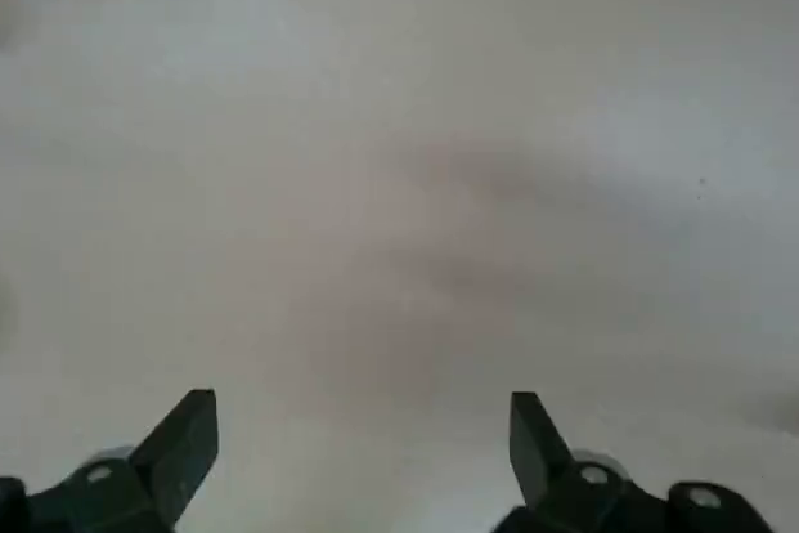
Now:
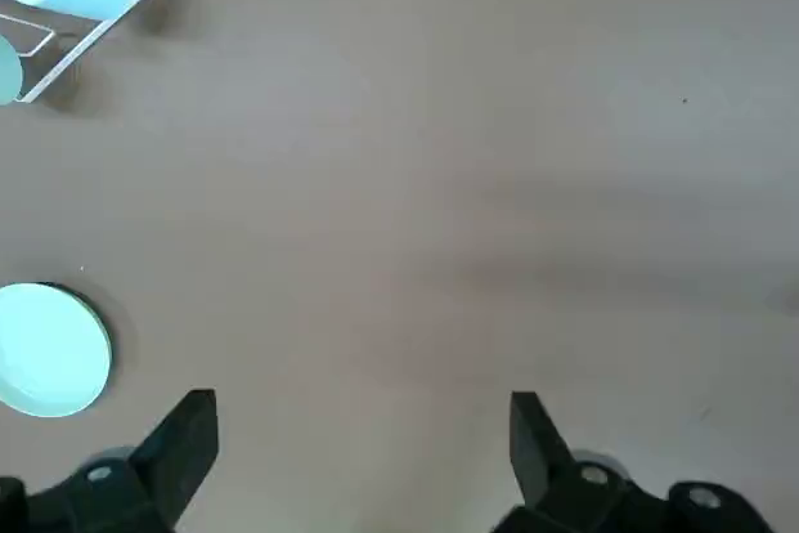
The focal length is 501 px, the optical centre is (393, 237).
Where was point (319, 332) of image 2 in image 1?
[237, 349]
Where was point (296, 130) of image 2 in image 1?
[249, 115]
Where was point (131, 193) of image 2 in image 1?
[32, 148]
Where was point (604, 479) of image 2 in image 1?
on the gripper
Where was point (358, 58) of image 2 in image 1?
[338, 46]
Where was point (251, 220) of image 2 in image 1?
[177, 209]
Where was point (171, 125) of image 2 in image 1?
[95, 76]
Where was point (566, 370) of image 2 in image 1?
hidden
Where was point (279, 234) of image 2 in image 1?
[208, 232]
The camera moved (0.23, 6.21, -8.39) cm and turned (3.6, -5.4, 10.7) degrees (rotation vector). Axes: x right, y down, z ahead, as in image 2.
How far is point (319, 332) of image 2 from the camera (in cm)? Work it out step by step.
In image 1: (237, 349)
Lens distortion: small
Without the rotation = (237, 349) rotated by (-3.6, 5.4, -10.7) degrees = (311, 402)
Shift in y = 402 - 332 = 70 px
Pixels from centre = 402 - 237 = 165 px
Depth = (focal length × move down - pixels from centre × move ahead) / shift = (501 × 6.21 - 165 × (-8.39)) / 70 = (3111.21 - (-1384.35)) / 70 = 4495.56 / 70 = 64.2 cm
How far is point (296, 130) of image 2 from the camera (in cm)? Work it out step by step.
In image 1: (249, 115)
Lens distortion: small
Without the rotation = (249, 115) rotated by (-3.6, 5.4, -10.7) degrees = (284, 174)
Shift in y = 174 - 130 = 44 px
Pixels from centre = 174 - 237 = -63 px
Depth = (focal length × move down - pixels from centre × move ahead) / shift = (501 × 6.21 - (-63) × (-8.39)) / 44 = (3111.21 - 528.57) / 44 = 2582.64 / 44 = 58.7 cm
